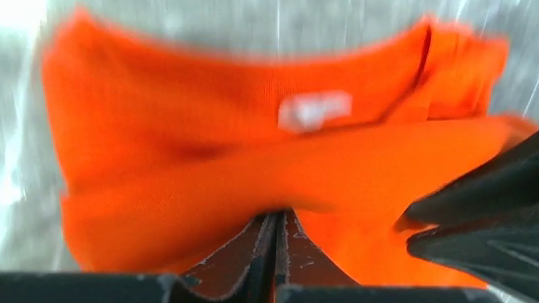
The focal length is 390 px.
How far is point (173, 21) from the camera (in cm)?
14.6
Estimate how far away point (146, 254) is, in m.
0.14
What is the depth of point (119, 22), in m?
0.14
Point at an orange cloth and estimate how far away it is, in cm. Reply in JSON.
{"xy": [175, 151], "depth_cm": 14.9}
